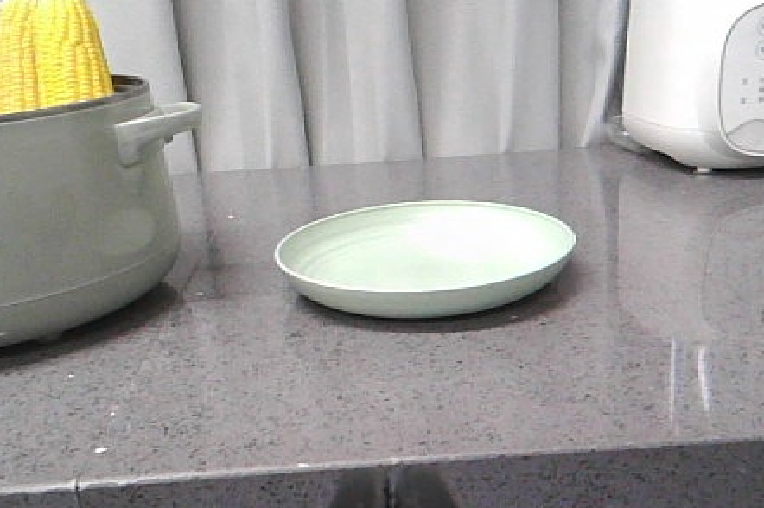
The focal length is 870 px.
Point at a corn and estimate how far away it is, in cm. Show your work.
Pixel: (73, 73)
Edges: (36, 37), (98, 27)
Size in the image = sqrt((98 - 36)^2 + (37 - 27)^2) = 63 px
Real size: about 3.9 cm
Distance = focal length * real size / size in the image = 870 * 3.9 / 63 = 53.9 cm
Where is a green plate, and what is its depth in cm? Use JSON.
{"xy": [412, 260], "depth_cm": 60.4}
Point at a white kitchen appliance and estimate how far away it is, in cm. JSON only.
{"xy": [757, 26], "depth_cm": 72.7}
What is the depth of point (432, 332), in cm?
49.9
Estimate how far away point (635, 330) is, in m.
0.487
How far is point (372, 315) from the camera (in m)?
0.507
